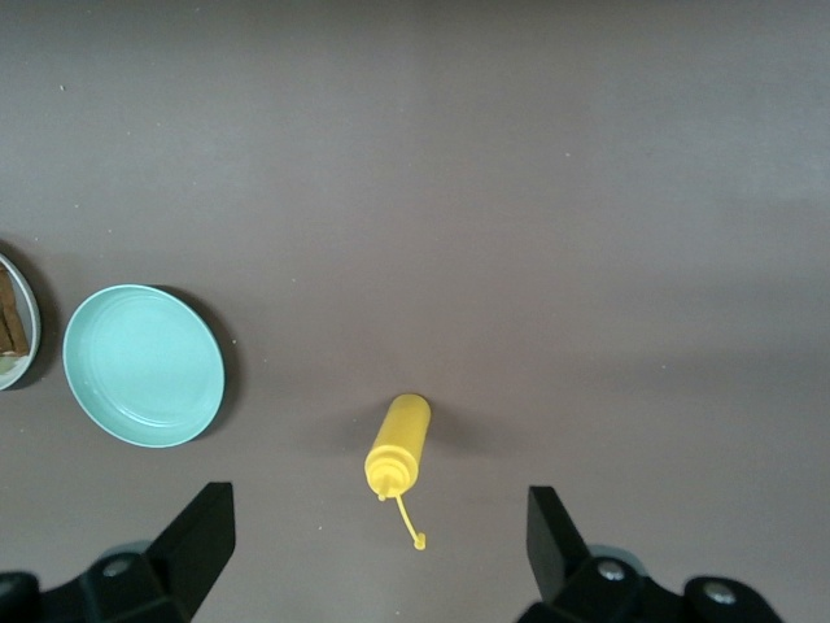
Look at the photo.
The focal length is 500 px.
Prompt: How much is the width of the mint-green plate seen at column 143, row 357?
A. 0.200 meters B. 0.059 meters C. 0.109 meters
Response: A.

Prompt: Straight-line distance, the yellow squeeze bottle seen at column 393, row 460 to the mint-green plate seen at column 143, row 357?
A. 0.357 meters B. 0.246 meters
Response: A.

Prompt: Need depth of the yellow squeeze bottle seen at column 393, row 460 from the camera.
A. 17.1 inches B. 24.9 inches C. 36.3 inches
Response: A.

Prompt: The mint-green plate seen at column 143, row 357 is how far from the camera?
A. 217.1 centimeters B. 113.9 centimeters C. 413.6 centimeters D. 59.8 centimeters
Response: D.

